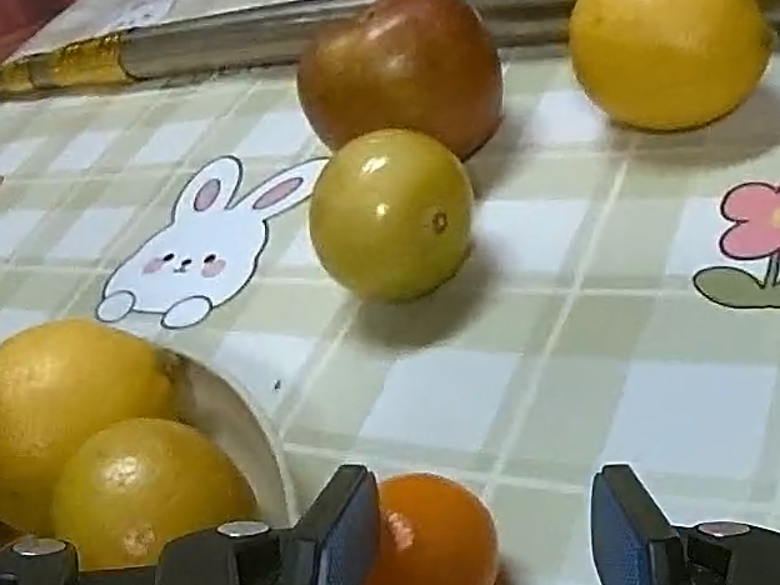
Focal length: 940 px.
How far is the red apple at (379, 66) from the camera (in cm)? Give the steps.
True span ≈ 6.6 cm
Opposite edges: (300, 61), (500, 76)
Span in the image = √((500 − 300)² + (76 − 61)²) = 201 px
Depth = focal length × true span ÷ span in the image = 940 × 6.6 ÷ 201 = 30.9 cm
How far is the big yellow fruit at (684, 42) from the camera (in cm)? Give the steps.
True span ≈ 6.1 cm
Opposite edges: (569, 42), (771, 42)
Span in the image = 771 − 569 = 202 px
Depth = focal length × true span ÷ span in the image = 940 × 6.1 ÷ 202 = 28.4 cm
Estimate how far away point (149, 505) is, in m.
0.18
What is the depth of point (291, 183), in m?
0.35
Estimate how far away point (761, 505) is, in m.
0.18
